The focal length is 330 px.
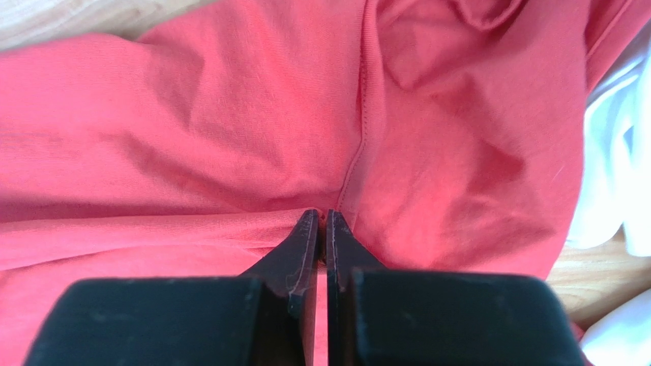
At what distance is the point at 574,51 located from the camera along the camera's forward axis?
4.91 inches

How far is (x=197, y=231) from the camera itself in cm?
17.8

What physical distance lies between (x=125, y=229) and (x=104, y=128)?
0.056 m

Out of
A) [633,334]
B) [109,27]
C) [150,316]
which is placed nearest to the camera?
[150,316]

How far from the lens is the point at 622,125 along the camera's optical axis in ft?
0.469

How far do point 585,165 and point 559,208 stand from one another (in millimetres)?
30

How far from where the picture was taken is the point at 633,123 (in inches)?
5.53

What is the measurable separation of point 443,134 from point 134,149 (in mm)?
162

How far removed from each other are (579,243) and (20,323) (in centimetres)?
34.8

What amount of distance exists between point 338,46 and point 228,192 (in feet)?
0.312

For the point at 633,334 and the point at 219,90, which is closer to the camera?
the point at 219,90

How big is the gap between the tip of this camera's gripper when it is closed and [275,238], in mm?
37

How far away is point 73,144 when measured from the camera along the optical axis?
0.574ft

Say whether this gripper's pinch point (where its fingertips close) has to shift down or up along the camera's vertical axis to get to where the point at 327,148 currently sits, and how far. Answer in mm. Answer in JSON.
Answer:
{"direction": "up", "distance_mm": 35}

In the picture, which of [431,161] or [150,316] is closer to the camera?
[150,316]

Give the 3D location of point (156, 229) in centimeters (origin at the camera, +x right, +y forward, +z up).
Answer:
(-9.1, 18.1, -2.6)

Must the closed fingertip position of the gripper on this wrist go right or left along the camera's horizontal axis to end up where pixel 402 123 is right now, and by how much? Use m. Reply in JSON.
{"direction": "right", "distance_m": 0.043}

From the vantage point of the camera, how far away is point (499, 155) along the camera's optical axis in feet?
0.496

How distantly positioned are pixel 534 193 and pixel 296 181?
0.112 meters

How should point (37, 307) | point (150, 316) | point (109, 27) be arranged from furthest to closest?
point (37, 307) → point (109, 27) → point (150, 316)

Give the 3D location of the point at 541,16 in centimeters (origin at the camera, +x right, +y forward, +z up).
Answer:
(8.6, 12.6, 6.4)

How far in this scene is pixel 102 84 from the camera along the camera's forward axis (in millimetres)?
163

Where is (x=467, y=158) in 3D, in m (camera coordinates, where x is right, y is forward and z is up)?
(0.074, 0.166, 0.012)

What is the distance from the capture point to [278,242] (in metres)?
0.175

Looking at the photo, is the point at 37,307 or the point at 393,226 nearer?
the point at 393,226

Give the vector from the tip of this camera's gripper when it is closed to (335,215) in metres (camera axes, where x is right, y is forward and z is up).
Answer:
(0.007, -0.014, 0.003)

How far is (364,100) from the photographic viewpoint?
159mm
